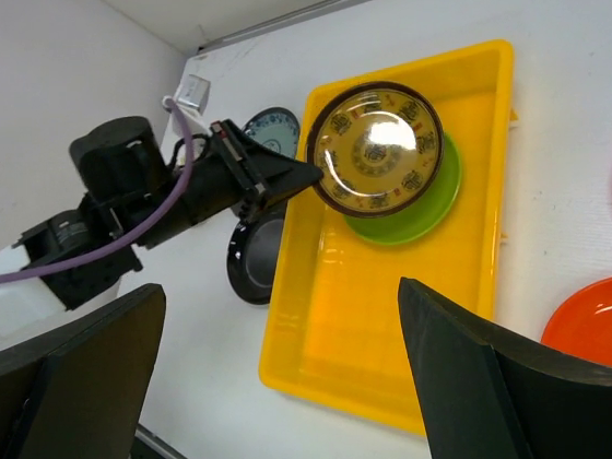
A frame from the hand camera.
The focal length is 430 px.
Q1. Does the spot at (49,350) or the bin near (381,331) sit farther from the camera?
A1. the bin near (381,331)

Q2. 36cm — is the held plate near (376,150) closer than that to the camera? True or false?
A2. false

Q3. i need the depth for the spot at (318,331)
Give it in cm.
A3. 52cm

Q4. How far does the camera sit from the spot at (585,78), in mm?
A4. 417mm

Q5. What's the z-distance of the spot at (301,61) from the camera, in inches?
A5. 27in

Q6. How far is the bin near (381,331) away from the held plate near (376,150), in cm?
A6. 20cm

